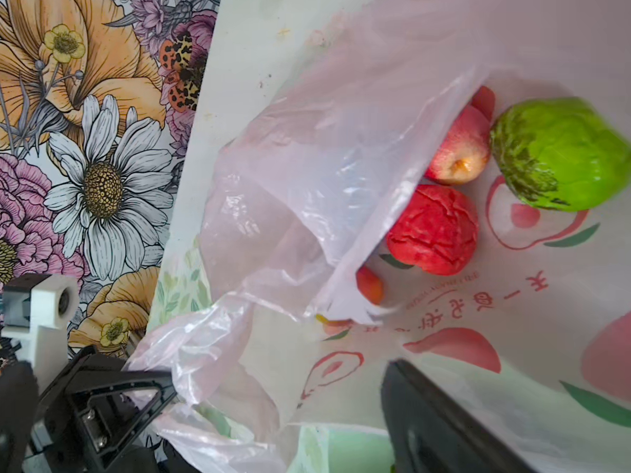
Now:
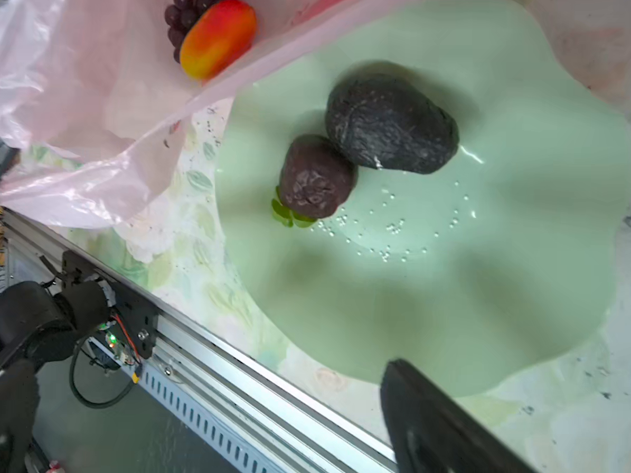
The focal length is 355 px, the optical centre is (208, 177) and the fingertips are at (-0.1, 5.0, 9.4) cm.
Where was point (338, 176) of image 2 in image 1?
out of view
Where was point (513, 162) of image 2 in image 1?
out of view
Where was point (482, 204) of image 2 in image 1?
out of view
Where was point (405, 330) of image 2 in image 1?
out of view
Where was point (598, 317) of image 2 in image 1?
out of view
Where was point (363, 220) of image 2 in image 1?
out of view
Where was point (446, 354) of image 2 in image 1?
out of view
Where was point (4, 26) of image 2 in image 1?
[205, 317]
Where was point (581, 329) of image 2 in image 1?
out of view
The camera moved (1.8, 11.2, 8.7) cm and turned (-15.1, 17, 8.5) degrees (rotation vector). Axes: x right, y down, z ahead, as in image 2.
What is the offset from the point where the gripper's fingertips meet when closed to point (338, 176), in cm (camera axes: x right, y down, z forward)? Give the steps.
In image 1: out of view, so can't triangulate
Depth by eye ≈ 24.4 cm
Right of the camera = (x − centre x) × depth ÷ focal length = (338 − 208) × 24.4 ÷ 355 = 8.9 cm
Down from the camera = (y − centre y) × depth ÷ focal length = (176 − 177) × 24.4 ÷ 355 = -0.1 cm
Offset = (right, down, depth) − fingertips = (8.9, -0.1, 24.4) − (-0.1, 5.0, 9.4) = (9.0, -5.1, 15.0) cm
Between the fingers? no
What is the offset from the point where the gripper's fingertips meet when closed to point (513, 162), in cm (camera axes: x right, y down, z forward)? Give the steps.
In image 1: out of view, so can't triangulate
Depth by eye ≈ 20.5 cm
Right of the camera = (x − centre x) × depth ÷ focal length = (513 − 208) × 20.5 ÷ 355 = 17.6 cm
Down from the camera = (y − centre y) × depth ÷ focal length = (162 − 177) × 20.5 ÷ 355 = -0.9 cm
Offset = (right, down, depth) − fingertips = (17.6, -0.9, 20.5) − (-0.1, 5.0, 9.4) = (17.7, -5.9, 11.1) cm
Between the fingers? no
